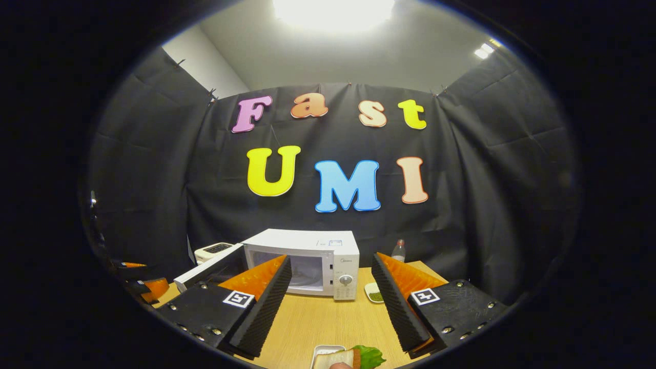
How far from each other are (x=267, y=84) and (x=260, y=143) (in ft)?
6.628

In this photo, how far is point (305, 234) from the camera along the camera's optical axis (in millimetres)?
693

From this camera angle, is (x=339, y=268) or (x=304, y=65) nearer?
(x=339, y=268)

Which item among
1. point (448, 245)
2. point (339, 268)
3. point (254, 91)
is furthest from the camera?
point (254, 91)

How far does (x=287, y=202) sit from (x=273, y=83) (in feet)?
7.822

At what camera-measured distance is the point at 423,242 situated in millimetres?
789

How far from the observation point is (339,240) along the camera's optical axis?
0.599 m

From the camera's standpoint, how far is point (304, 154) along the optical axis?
0.882 metres

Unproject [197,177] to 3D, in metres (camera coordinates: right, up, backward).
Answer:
(-0.899, 0.081, -0.846)

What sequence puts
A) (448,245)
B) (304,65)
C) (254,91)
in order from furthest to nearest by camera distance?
1. (304,65)
2. (254,91)
3. (448,245)

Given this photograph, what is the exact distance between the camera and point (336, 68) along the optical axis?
1.767 meters

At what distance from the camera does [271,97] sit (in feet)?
3.075

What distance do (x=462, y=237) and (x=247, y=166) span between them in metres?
1.392

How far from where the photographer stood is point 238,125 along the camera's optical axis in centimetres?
90.1

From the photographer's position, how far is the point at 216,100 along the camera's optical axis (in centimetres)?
91.5

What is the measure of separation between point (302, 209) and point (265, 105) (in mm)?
822

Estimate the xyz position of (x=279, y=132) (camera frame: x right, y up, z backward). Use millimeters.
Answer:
(-302, 374, -898)

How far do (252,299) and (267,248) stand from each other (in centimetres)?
47.4

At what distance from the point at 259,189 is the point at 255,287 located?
842 mm

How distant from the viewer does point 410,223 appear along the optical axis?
0.819 m

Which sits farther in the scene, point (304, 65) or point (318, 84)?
point (304, 65)

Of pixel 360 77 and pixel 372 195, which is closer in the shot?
pixel 372 195

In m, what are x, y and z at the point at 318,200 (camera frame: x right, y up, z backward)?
(-0.063, -0.074, -0.851)
